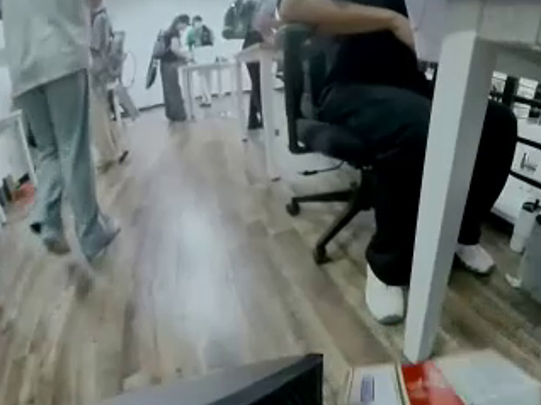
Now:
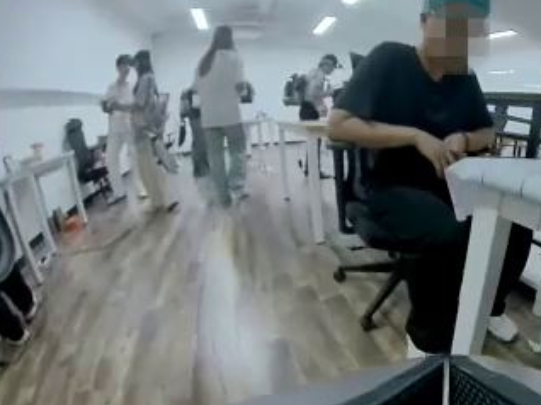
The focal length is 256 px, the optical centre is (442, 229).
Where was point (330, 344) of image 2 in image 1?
[278, 280]
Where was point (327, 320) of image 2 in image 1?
[276, 254]
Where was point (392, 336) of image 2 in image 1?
[348, 269]
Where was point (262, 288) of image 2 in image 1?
[209, 226]
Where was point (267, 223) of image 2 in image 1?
[221, 164]
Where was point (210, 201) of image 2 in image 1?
[162, 148]
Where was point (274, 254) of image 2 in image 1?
[225, 192]
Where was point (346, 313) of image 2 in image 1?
[297, 246]
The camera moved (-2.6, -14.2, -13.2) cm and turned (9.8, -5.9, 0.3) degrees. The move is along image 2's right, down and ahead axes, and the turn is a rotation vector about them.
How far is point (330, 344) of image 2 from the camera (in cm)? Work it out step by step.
Same point in image 1: (278, 280)
Lens distortion: too large to triangulate
Depth by eye ≈ 89.0 cm
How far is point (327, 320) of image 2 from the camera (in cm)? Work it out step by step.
Same point in image 1: (276, 254)
Lens distortion: too large to triangulate
Depth by eye ≈ 100.1 cm
